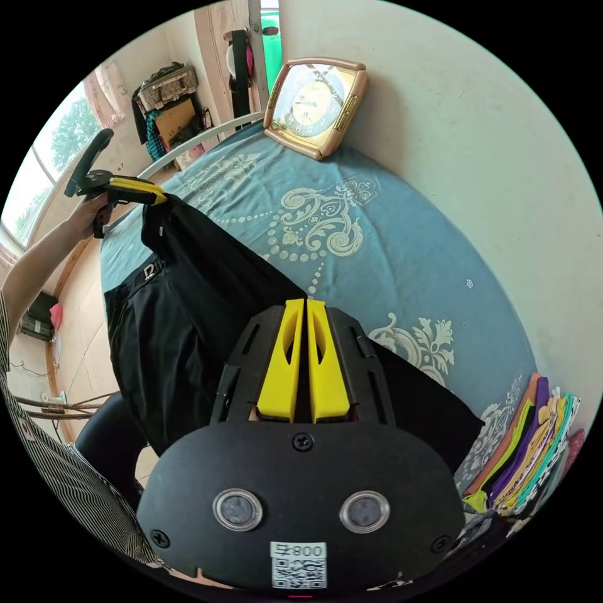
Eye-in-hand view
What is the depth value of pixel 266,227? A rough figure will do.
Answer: 14 inches
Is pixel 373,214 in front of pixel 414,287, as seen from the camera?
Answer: no
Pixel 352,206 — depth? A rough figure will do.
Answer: 14 inches
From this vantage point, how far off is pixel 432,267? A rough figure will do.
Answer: 13 inches
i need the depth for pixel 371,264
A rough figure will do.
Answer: 13 inches
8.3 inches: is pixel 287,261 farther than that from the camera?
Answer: yes
